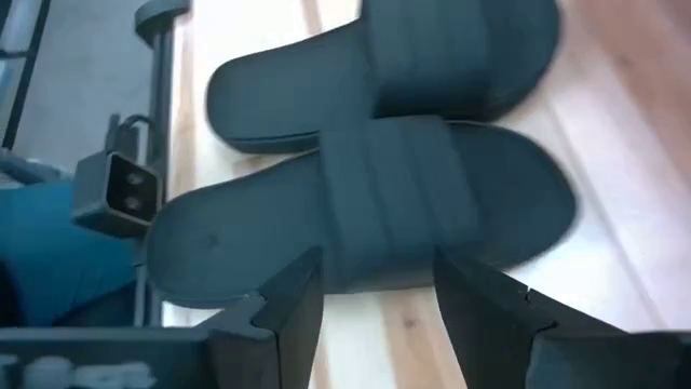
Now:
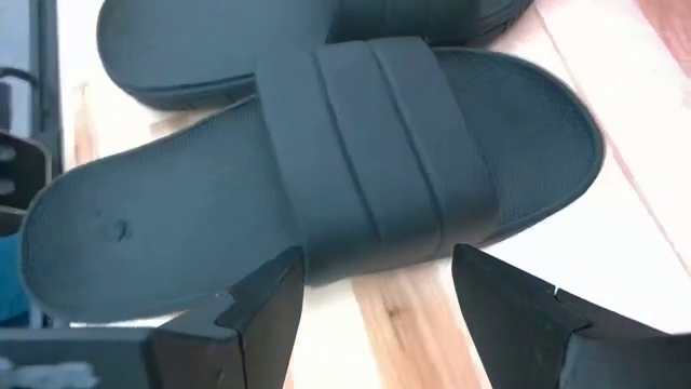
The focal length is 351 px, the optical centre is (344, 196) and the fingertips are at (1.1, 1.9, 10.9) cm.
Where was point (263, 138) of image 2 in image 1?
[320, 181]
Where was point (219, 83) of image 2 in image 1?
[291, 137]
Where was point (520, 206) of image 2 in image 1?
[508, 249]
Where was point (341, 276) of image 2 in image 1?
[371, 291]
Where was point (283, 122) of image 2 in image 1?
[338, 174]
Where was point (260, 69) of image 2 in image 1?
[324, 134]
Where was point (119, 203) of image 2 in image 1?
[213, 222]
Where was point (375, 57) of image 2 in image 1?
[404, 131]
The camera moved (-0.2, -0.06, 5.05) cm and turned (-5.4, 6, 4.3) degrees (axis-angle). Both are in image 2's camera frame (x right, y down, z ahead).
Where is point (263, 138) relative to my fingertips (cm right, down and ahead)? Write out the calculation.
In image 1: (320, 181)
Lens distortion: small
With the camera's turn undone = (320, 181) rotated by (5.4, -6, -4.3) degrees = (280, 151)
Disparity in x = 280 - 263 = 17 px
Pixels from centre = 280 - 344 = -64 px
Depth = (focal length * move right - pixels from centre * move ahead) / disparity = (351 * (-0.2) - (-64) * 5.05) / 17 = (-70.2 - (-323.2)) / 17 = 253 / 17 = 14.9 cm
Right of the camera = (x - centre x) * depth / focal length = (263 - 344) * 14.9 / 351 = -3.4 cm
Down from the camera = (y - centre y) * depth / focal length = (138 - 196) * 14.9 / 351 = -2.5 cm
From the fingertips = (right, down, depth) - fingertips = (-3.4, -2.5, 14.9) - (1.1, 1.9, 10.9) = (-4.5, -4.4, 4.0) cm
Would closing now pinch that exact spot? no
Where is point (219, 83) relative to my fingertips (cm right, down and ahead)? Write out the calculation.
In image 1: (291, 137)
Lens distortion: small
With the camera's turn undone = (291, 137) rotated by (5.4, -6, -4.3) degrees = (245, 106)
Disparity in x = 245 - 219 = 26 px
Pixels from centre = 245 - 344 = -99 px
Depth = (focal length * move right - pixels from centre * move ahead) / disparity = (351 * (-0.2) - (-99) * 5.05) / 26 = (-70.2 - (-499.95)) / 26 = 429.75 / 26 = 16.5 cm
Right of the camera = (x - centre x) * depth / focal length = (219 - 344) * 16.5 / 351 = -5.9 cm
Down from the camera = (y - centre y) * depth / focal length = (83 - 196) * 16.5 / 351 = -5.3 cm
From the fingertips = (right, down, depth) - fingertips = (-5.9, -5.3, 16.5) - (1.1, 1.9, 10.9) = (-7.0, -7.2, 5.6) cm
Would closing now pinch that exact spot? no
